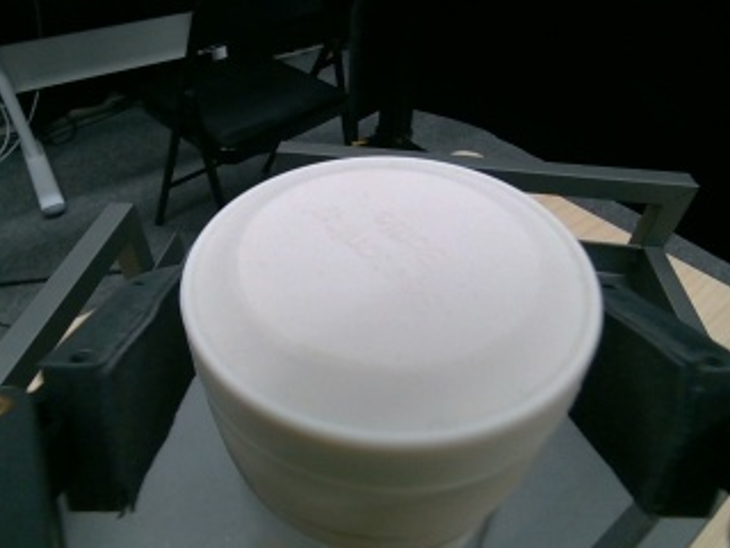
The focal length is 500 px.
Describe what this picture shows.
A round white object with faint markings on top sits between two dark gripper jaws, with a grey metal frame around it and a black chair on a carpeted floor behind.
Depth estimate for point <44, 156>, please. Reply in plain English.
The scene depth at point <44, 156> is 2008 mm.
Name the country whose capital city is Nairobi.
Nairobi is the capital of Kenya.
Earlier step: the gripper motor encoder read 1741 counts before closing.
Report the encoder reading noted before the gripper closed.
1741 counts
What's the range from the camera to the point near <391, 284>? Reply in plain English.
The range from the camera to the point near <391, 284> is 77 mm.
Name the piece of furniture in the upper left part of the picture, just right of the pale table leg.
It is a black folding chair.
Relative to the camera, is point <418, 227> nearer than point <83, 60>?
yes
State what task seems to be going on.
Gripping a round white object
